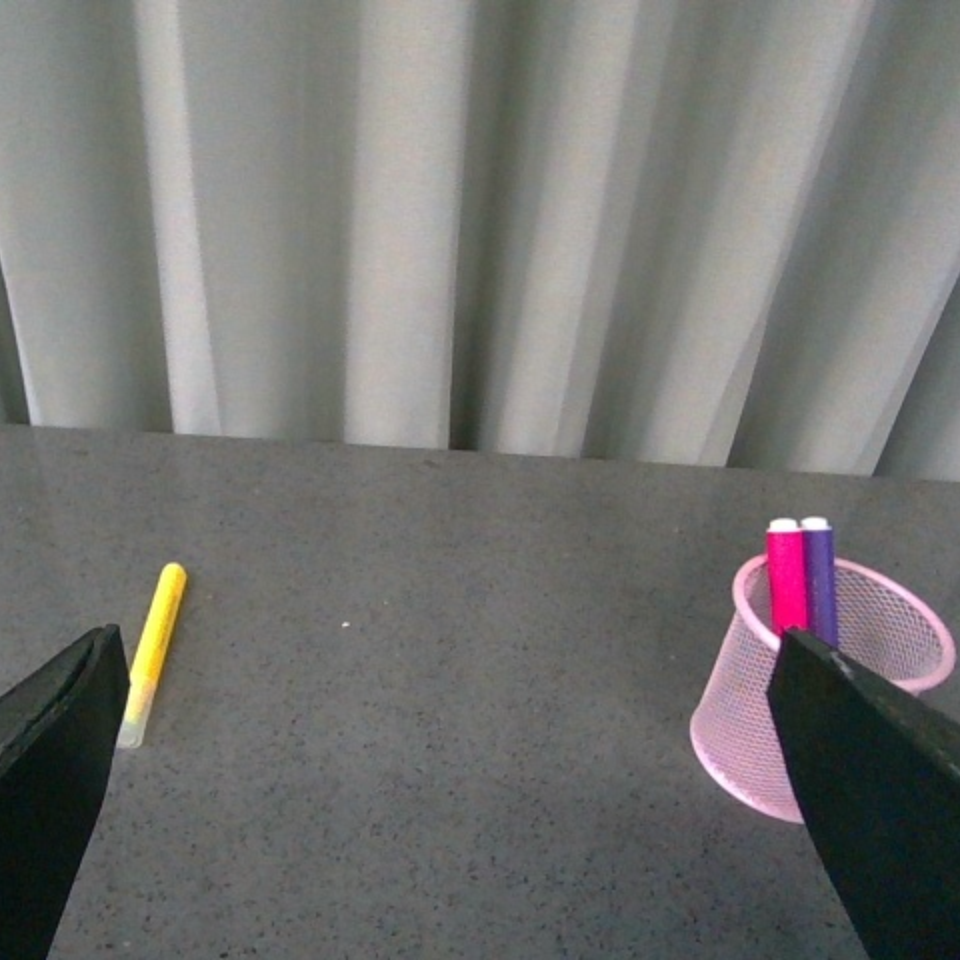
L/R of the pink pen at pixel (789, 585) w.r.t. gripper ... right
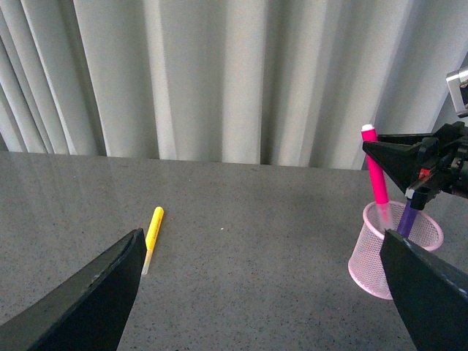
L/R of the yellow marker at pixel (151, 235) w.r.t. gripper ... left
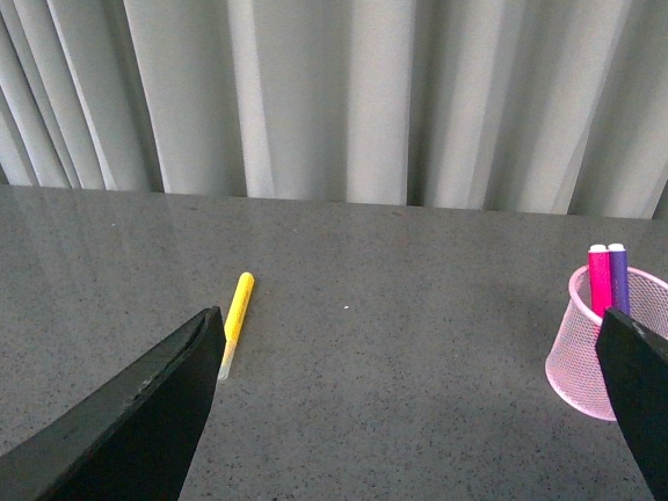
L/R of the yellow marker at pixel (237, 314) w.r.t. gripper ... left
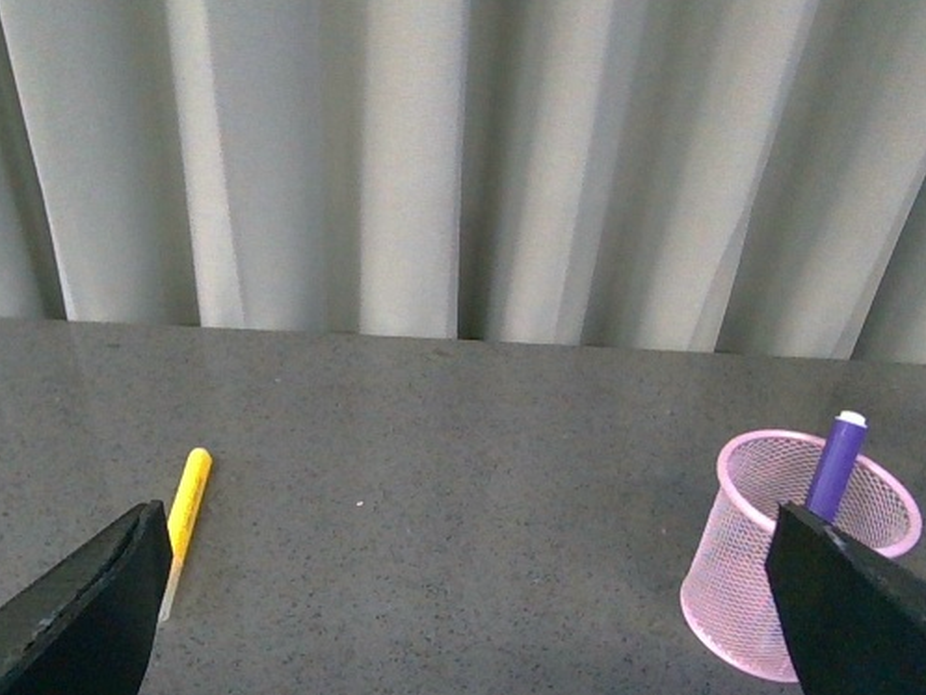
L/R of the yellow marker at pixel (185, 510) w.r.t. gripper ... left
